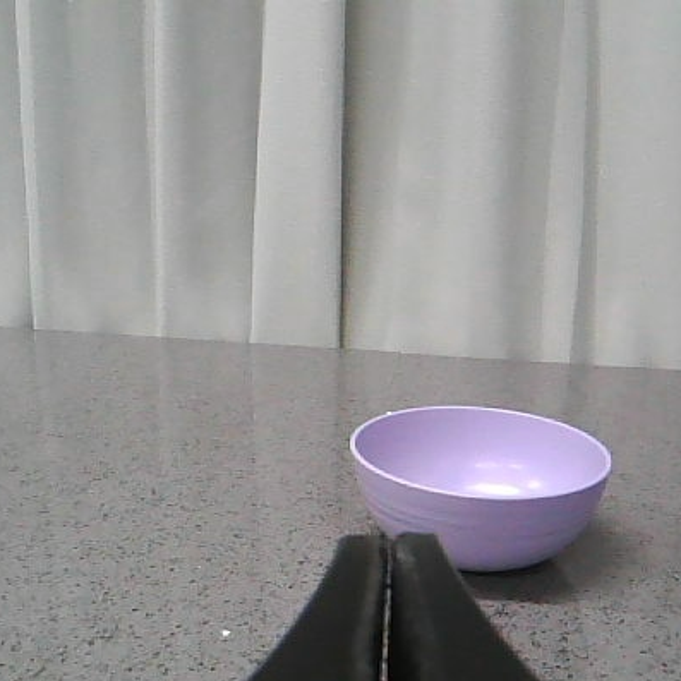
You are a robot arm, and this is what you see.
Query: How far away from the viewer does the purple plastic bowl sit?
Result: 48 cm
